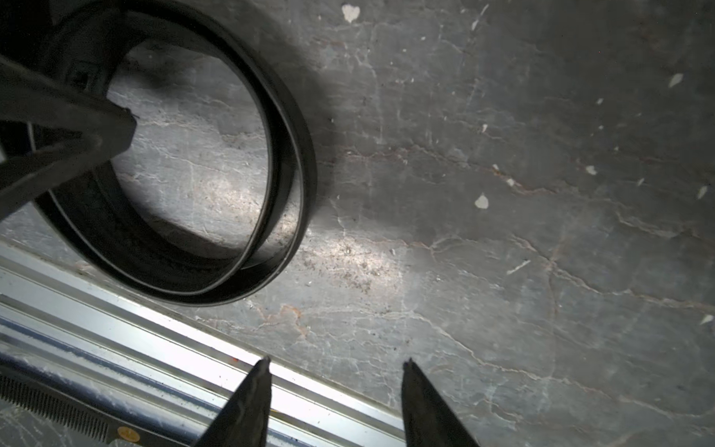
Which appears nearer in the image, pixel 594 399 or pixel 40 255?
pixel 40 255

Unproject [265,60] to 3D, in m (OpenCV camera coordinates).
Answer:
(-0.046, -0.074, 0.126)

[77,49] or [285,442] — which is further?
[285,442]

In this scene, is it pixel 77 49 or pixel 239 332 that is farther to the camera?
pixel 239 332

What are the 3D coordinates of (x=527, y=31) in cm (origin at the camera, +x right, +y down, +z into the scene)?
(7.9, -8.3, 12.8)

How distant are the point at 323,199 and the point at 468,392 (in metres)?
0.165

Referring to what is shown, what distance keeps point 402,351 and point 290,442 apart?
0.396 feet

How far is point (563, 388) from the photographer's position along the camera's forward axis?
192 mm

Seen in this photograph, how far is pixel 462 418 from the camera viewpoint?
201mm

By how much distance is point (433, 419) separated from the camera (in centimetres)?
6.8

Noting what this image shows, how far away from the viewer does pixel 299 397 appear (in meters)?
0.196

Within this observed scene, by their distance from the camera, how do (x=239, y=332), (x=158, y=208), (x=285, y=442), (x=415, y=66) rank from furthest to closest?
(x=285, y=442), (x=239, y=332), (x=158, y=208), (x=415, y=66)

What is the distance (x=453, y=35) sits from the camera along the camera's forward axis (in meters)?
0.128

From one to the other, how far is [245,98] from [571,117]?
0.546ft

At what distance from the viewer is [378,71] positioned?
0.132 metres

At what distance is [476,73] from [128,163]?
0.634 feet

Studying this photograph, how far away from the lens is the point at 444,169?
0.480ft

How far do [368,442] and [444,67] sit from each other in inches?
9.73

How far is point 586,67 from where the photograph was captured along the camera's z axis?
133mm

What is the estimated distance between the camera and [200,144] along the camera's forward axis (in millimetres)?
141

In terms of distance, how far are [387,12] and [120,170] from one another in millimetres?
166

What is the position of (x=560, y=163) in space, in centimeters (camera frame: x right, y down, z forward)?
(10.7, -3.0, 14.6)

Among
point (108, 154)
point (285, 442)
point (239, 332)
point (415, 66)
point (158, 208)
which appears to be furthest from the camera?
point (285, 442)
